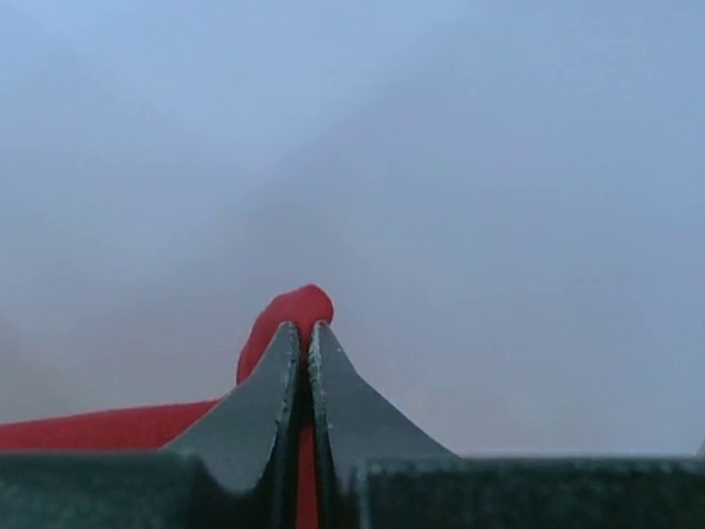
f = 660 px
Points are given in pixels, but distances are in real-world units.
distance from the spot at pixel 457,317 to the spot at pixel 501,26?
27.3cm

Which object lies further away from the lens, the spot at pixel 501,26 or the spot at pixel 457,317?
The spot at pixel 457,317

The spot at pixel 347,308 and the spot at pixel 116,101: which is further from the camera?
The spot at pixel 347,308

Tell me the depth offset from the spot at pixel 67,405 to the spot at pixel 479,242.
-16.3cm

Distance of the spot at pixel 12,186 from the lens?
58.1cm

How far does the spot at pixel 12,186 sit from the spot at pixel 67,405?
29.3cm

